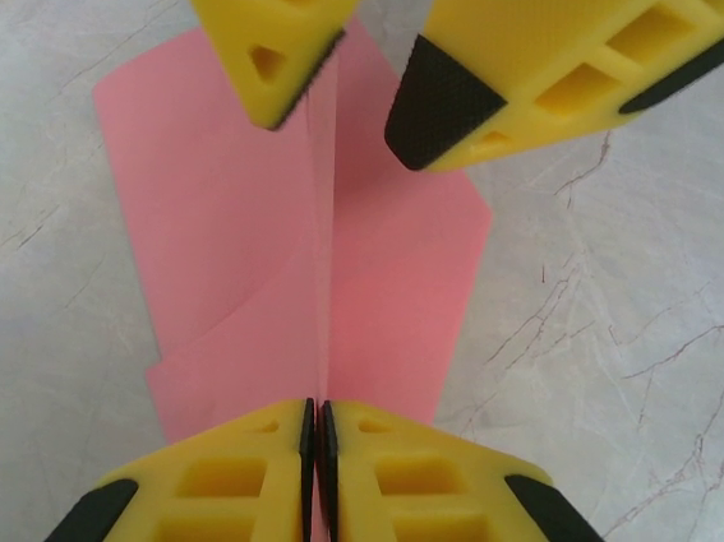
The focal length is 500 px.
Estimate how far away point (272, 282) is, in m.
0.138
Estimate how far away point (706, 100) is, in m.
0.153
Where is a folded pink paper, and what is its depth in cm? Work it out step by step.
Pixel: (233, 262)
Edges: (130, 239), (490, 213)
Size in the image = √((490 - 130)² + (239 - 213)²) = 361 px
True size ≈ 10.5 cm
Depth = focal length × true size / size in the image = 500 × 10.5 / 361 = 14.5 cm
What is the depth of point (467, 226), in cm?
14.1
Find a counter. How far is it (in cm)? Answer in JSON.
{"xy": [15, 83], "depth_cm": 18.3}
